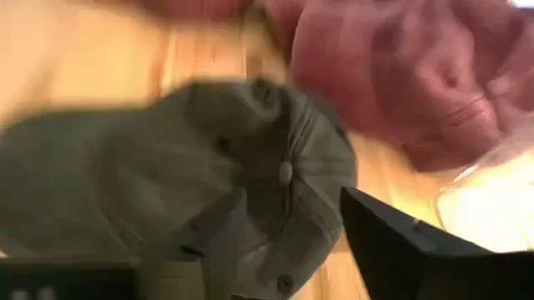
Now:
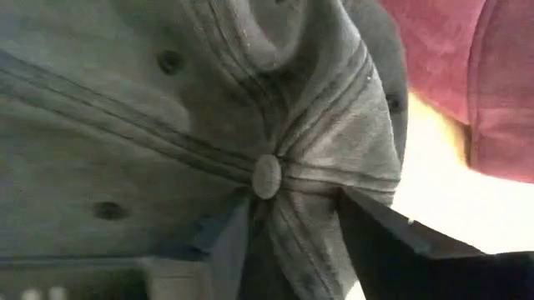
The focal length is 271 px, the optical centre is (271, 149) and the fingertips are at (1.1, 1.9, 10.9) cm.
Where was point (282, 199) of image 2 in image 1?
[297, 181]
